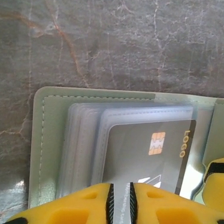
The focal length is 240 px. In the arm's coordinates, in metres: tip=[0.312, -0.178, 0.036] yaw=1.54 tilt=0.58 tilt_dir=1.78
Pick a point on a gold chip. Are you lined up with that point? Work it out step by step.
Gold chip: pixel (157, 141)
Spot straight below the gripper: (110, 182)
Gap right in the picture: about 0.026 m
Gap up in the picture: about 0.013 m
Picture right, in the arm's axes = (cos(yaw), sin(yaw)) = (cos(1.54), sin(1.54)) = (0.031, 1.000)
Picture up, in the arm's axes = (-sin(yaw), cos(yaw)) = (-1.000, 0.031)
Move = gap right * picture right + gap up * picture up = 0.026 * (0.031, 1.000) + 0.013 * (-1.000, 0.031) = (-0.012, 0.026) m
New position = tip + move = (0.312, -0.178) + (-0.012, 0.026) = (0.300, -0.152) m
Distance to move = sqrt((-0.012)^2 + 0.026^2) = 0.029 m
Lined up (within 0.02 m)? 0.029 >= 0.02, so no
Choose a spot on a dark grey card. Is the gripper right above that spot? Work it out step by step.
Dark grey card: pixel (139, 154)
Spot straight below the gripper: (110, 182)
Gap right in the picture: about 0.015 m
Gap up in the picture: about 0.008 m
Picture right, in the arm's axes = (cos(yaw), sin(yaw)) = (cos(1.54), sin(1.54)) = (0.031, 1.000)
Picture up, in the arm's axes = (-sin(yaw), cos(yaw)) = (-1.000, 0.031)
Move = gap right * picture right + gap up * picture up = 0.015 * (0.031, 1.000) + 0.008 * (-1.000, 0.031) = (-0.008, 0.015) m
New position = tip + move = (0.312, -0.178) + (-0.008, 0.015) = (0.304, -0.163) m
Distance to move = sqrt((-0.008)^2 + 0.015^2) = 0.017 m
Lined up (within 0.02 m)? 0.017 < 0.02, so yes
